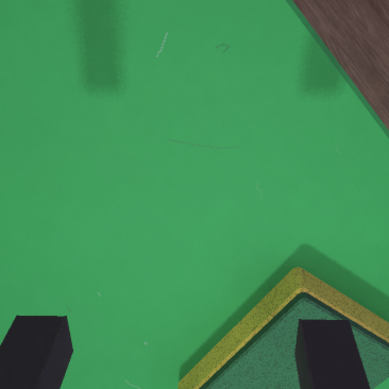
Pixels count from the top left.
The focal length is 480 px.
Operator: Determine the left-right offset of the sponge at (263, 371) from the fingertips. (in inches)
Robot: Right by 1.2 inches.
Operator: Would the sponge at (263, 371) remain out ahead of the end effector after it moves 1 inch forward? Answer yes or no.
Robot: Yes.
